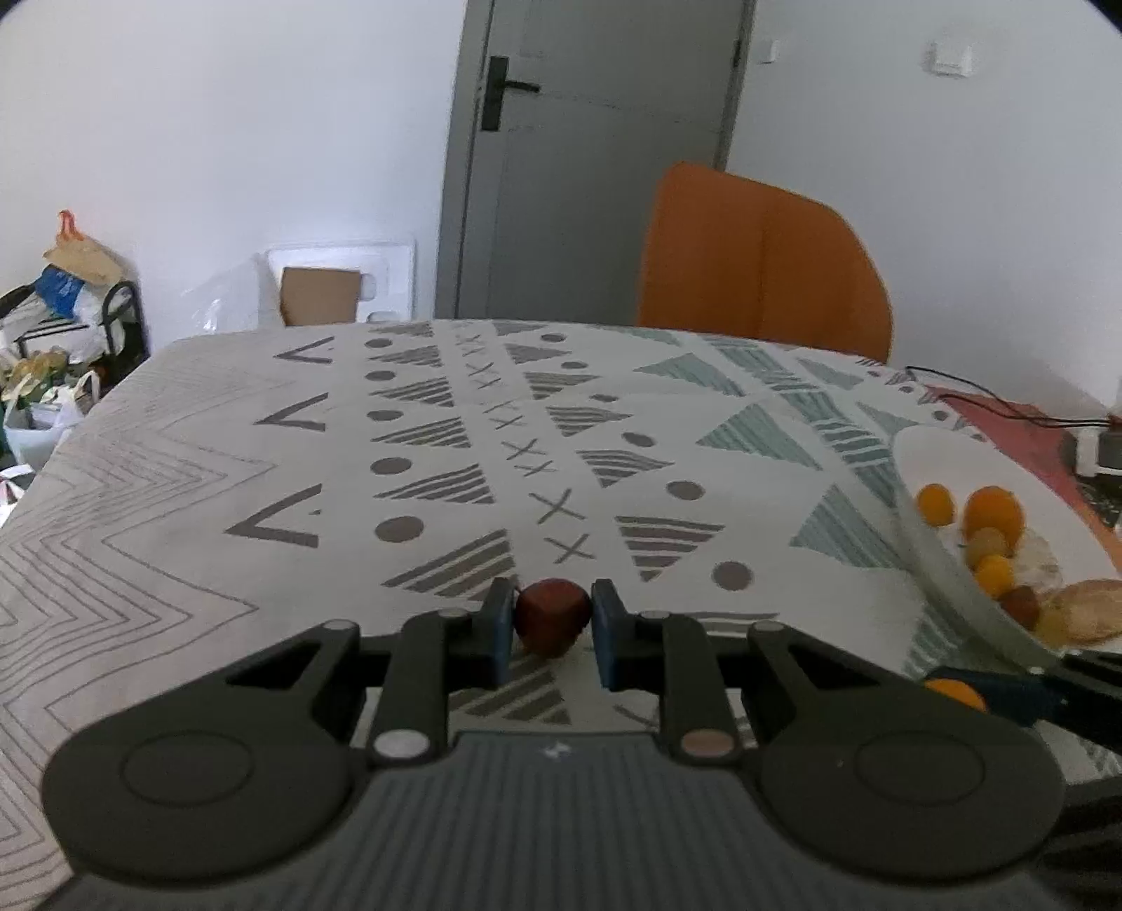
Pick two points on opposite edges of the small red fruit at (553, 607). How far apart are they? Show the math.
Real size ≈ 2.3 cm
Edges: (535, 654), (565, 579)
Size in pixels = √((565 − 535)² + (654 − 579)²) = 81 px
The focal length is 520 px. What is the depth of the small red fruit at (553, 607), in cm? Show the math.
Distance from the camera = focal length × real size / size in pixels = 520 × 2.3 / 81 = 14.8 cm
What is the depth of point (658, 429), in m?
0.285
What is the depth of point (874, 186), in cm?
92.5
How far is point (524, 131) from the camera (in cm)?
127.8
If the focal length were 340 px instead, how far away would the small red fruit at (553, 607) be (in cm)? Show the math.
Distance from the camera = focal length × real size / size in pixels = 340 × 2.3 / 81 = 9.7 cm
